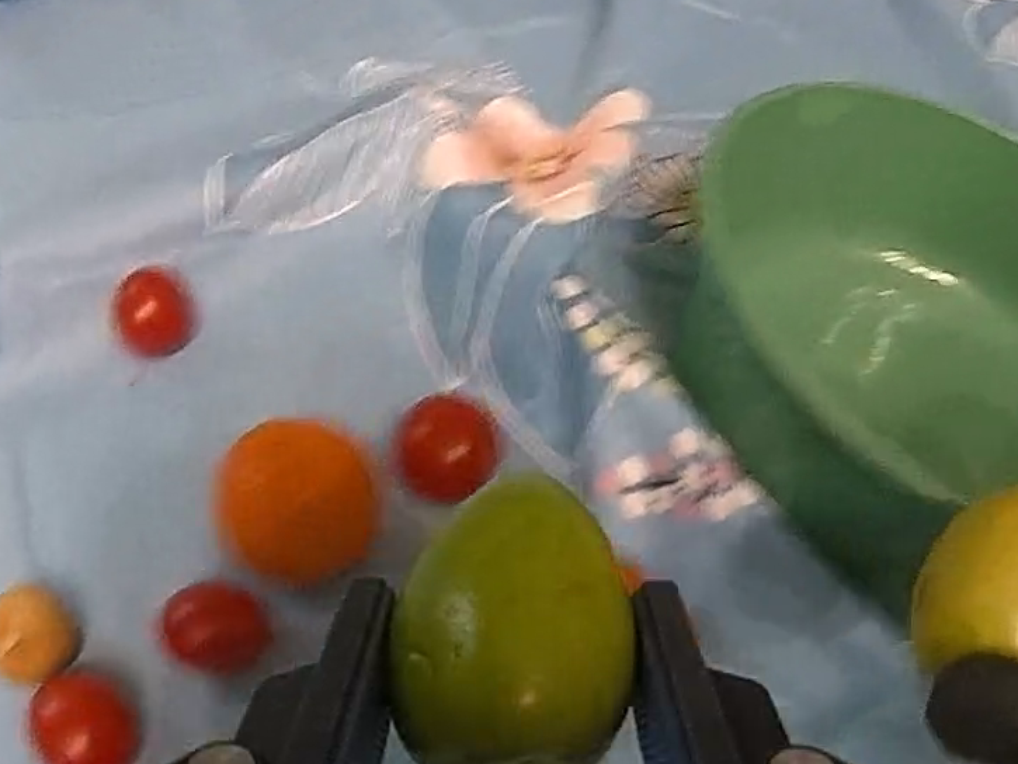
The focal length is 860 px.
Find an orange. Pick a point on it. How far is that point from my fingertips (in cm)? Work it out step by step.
Where the fingertips would meet: pixel (523, 613), depth ≈ 13.1 cm
Orange: pixel (298, 500), depth ≈ 21.2 cm
Forward = object depth - fingertip depth = 21.2 - 13.1 = 8.1 cm
Right of the fingertips ≈ -5.7 cm
Down from the fingertips ≈ -0.6 cm
Distance = √(forward² + right² + down²) = √(8.1² + (-5.7)² + (-0.6)²) = 9.9 cm
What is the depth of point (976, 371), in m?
0.318
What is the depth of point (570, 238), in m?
0.278
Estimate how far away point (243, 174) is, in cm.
28.6
